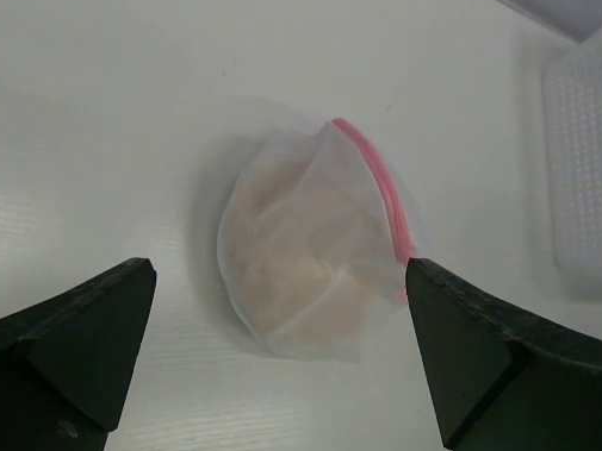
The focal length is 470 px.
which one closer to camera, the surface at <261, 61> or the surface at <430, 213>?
the surface at <261, 61>
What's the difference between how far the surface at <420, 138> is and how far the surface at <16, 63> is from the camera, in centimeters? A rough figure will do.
20 cm
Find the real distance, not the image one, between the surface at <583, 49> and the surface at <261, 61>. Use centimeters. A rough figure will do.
42 cm
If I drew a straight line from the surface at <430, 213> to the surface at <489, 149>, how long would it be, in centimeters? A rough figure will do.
14 cm
